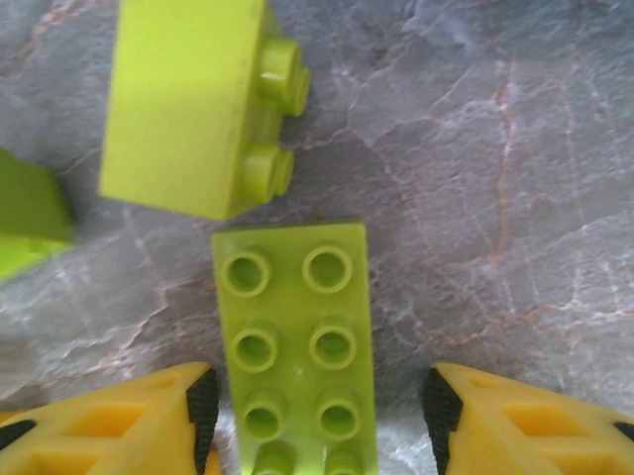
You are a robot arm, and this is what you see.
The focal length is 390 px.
Estimate, in the real 3D scene, the distance from the long green brick seen at x=296, y=327 to the spot at pixel x=217, y=350. (in centimeters)
Answer: 2.6
Give me the depth of the long green brick seen at x=296, y=327. (in centimeters)
Answer: 8.1
What's the depth of the spot at pixel x=305, y=81 in this frame (centimeters)?
Answer: 7.1
More than 20 cm between the camera and the spot at pixel x=191, y=439?
Answer: No
In three-dimensional space, how far apart are the spot at pixel x=142, y=316 and the spot at pixel x=617, y=115 (centimeters)?
Answer: 11.5
If I'm looking through this camera, how far away is the spot at pixel x=142, y=316 (centimeters)?
Answer: 9.4
what depth is the spot at pixel x=217, y=350 at
(in centimeters)
Answer: 9.4
